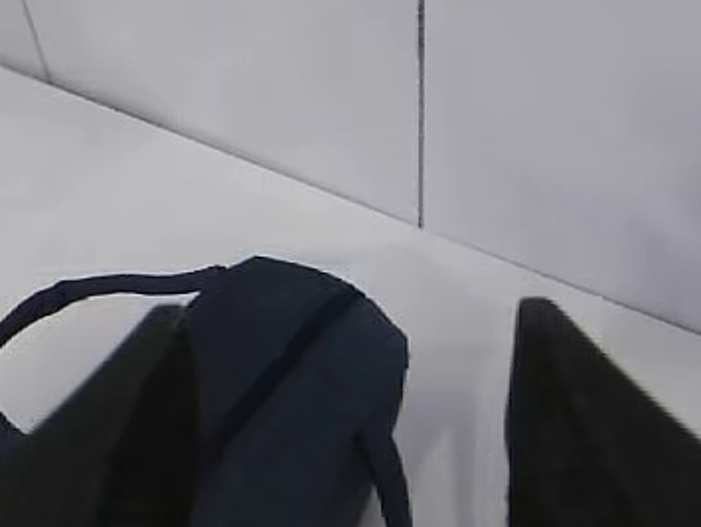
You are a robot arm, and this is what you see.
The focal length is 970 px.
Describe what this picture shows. A dark navy fabric item with straps, probably a bag, lies on a white surface in front of a pale panelled wall, with dark gripper fingers at the lower left and right.
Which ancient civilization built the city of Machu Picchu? The Inca
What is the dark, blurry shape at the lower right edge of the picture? It appears to be one of the gripper's fingers.
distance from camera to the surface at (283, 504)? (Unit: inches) Maybe 17 in.
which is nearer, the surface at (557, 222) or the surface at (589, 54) The surface at (589, 54) is in front.
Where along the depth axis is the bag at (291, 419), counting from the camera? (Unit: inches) Around 18 in.
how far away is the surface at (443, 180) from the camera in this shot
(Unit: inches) Its depth is about 28 in.
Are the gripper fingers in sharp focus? No, they look blurry
